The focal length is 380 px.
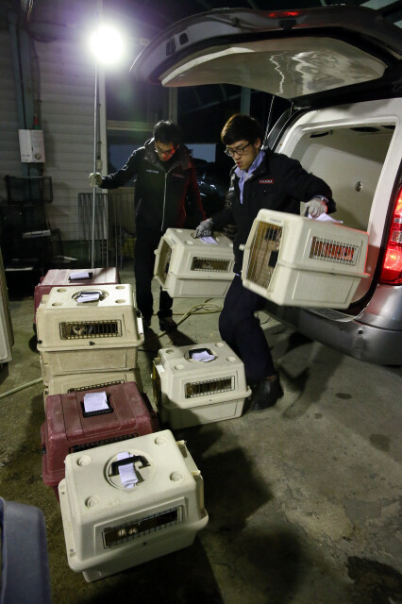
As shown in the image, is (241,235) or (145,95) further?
(145,95)

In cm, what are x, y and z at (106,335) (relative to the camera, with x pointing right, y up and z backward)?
(-58, -21, -234)

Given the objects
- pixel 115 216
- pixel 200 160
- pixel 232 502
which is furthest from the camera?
pixel 200 160

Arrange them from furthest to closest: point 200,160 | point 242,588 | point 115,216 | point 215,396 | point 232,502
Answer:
1. point 200,160
2. point 115,216
3. point 215,396
4. point 232,502
5. point 242,588

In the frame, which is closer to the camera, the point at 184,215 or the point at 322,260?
the point at 322,260

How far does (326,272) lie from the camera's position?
2.14 m

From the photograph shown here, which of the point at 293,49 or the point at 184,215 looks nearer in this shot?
the point at 293,49

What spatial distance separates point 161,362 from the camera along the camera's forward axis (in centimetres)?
261

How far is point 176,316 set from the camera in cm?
438

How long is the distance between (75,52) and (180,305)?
4548 millimetres

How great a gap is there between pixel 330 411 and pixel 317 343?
1.11 meters

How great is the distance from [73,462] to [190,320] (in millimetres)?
2767

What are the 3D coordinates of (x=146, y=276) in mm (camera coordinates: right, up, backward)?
(-548, 252, -3844)

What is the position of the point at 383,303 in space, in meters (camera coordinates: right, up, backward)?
(1.08, -0.01, -2.26)

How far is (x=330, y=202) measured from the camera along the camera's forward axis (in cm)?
231

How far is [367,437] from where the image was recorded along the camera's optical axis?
2.54m

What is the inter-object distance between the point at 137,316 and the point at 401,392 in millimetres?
2190

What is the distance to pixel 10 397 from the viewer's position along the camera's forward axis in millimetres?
2814

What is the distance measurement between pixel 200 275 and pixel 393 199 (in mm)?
1414

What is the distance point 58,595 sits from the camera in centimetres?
157

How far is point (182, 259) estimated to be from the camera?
2893mm

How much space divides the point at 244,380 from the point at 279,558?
3.41 feet

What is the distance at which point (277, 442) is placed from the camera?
96.9 inches
